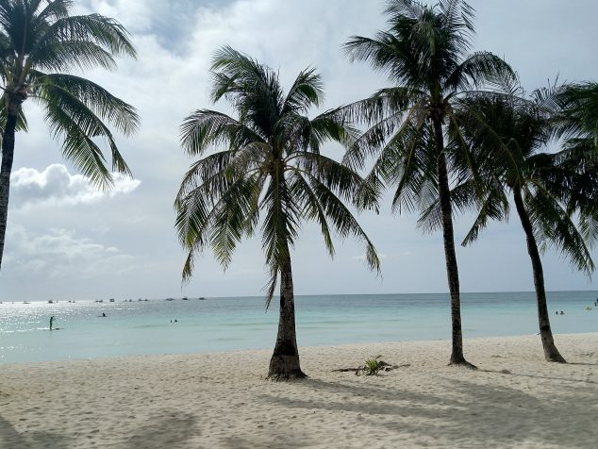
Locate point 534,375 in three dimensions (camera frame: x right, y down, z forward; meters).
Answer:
(5.38, 3.46, 11.07)

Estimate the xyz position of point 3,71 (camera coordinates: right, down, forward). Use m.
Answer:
(-6.02, -3.12, 9.78)

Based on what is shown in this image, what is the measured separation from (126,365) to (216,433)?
9.40 meters

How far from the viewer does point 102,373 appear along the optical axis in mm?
12955

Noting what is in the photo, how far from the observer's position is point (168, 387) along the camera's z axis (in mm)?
10480

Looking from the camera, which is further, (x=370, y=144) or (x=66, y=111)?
(x=370, y=144)

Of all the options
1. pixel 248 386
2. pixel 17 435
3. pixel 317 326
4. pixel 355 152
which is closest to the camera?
pixel 17 435

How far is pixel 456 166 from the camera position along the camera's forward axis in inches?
549

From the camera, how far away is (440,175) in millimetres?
12619

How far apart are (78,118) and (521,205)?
11.5 meters

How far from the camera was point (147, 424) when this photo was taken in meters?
6.99

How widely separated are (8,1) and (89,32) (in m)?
1.60

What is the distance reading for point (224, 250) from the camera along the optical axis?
11274 millimetres

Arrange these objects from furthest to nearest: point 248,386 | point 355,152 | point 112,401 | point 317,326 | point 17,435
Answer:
point 317,326 > point 355,152 > point 248,386 > point 112,401 > point 17,435

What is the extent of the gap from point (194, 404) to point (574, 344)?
16887mm

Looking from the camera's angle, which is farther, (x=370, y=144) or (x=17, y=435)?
(x=370, y=144)

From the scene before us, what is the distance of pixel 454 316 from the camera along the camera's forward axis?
1254 cm

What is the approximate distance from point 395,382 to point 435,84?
7.44 meters

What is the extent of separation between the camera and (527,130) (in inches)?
538

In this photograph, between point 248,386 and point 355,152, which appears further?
point 355,152

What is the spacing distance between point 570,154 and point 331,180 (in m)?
7.50

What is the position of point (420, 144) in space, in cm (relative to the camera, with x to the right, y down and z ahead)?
(331, -218, 1326)

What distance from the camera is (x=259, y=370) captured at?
13.2 meters
